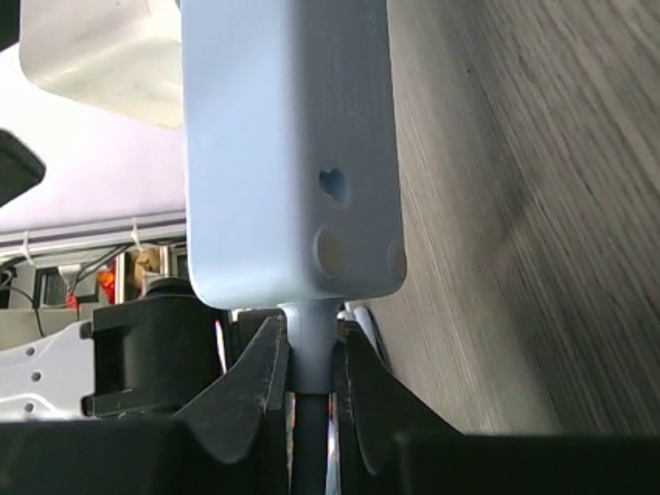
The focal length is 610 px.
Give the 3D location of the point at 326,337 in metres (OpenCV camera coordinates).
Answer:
(-0.001, 0.017, 0.118)

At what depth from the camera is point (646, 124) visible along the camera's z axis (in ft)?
0.219

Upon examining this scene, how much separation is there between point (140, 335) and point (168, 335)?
0.057 ft

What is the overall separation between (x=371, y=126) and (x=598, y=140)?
0.050 meters

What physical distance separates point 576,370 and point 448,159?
6.3 centimetres

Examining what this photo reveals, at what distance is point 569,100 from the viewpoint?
0.271 ft

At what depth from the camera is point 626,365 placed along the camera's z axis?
7.7 centimetres

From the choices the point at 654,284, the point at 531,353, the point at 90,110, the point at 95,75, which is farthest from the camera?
the point at 90,110

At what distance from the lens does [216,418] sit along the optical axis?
8.1 cm

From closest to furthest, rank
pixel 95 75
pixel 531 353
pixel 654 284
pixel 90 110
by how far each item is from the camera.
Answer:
pixel 654 284 → pixel 531 353 → pixel 95 75 → pixel 90 110

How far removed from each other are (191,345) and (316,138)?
27.7 cm

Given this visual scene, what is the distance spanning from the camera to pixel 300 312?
0.383ft

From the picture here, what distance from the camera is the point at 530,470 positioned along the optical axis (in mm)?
32

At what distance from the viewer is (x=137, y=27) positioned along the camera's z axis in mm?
132

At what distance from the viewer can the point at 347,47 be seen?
116 mm

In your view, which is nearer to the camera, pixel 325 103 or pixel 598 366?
pixel 598 366

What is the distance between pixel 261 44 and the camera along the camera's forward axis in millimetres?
111

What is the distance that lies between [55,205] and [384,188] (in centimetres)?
69.2

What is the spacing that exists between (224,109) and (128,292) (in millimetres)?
674

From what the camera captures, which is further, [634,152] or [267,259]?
[267,259]

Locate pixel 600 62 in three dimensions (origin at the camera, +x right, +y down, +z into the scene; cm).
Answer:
(3.3, -2.3, 7.5)

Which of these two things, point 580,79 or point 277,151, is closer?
point 580,79

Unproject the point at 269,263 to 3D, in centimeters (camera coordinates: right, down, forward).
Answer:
(-1.1, 0.3, 10.7)
